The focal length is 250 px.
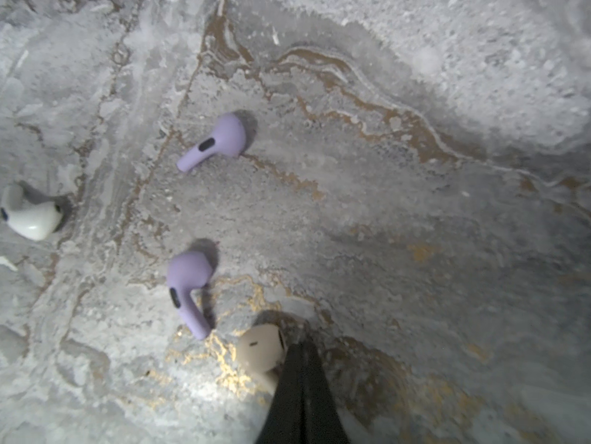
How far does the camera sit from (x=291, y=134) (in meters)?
0.11

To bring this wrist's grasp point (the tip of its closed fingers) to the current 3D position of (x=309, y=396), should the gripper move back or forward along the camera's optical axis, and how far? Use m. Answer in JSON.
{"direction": "back", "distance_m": 0.028}

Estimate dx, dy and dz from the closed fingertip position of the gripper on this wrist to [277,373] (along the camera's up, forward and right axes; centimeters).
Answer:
(-0.5, -0.1, -0.8)

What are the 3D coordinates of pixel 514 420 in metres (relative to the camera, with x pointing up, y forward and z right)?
(-0.067, 0.089, 0.079)

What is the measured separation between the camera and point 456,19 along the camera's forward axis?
10.0 centimetres

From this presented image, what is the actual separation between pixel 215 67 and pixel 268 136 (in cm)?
4.0

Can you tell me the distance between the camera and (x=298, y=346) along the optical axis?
89mm

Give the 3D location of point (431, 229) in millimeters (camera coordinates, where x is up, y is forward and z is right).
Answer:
(-3, 96, 54)

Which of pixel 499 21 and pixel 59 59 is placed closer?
pixel 499 21

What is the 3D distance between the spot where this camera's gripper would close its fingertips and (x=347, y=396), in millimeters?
24

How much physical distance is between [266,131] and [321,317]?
7.7cm

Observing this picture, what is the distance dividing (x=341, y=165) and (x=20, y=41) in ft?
0.57

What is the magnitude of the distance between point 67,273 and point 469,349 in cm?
17.2

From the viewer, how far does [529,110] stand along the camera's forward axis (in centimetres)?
9.4

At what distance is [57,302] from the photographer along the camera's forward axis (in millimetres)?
115

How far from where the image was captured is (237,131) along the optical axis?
0.10m

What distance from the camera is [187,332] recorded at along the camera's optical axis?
0.11m

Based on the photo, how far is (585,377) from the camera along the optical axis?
3.42 inches

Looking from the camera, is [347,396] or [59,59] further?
[59,59]

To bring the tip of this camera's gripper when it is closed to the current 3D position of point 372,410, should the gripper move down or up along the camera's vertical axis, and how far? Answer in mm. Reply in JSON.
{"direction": "down", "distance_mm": 19}

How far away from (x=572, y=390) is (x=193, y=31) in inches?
8.05

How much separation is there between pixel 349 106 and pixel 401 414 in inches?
4.56

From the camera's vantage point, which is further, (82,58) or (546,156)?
(82,58)

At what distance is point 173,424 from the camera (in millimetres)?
105

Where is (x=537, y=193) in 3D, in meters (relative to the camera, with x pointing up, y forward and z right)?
(0.010, 0.092, 0.093)
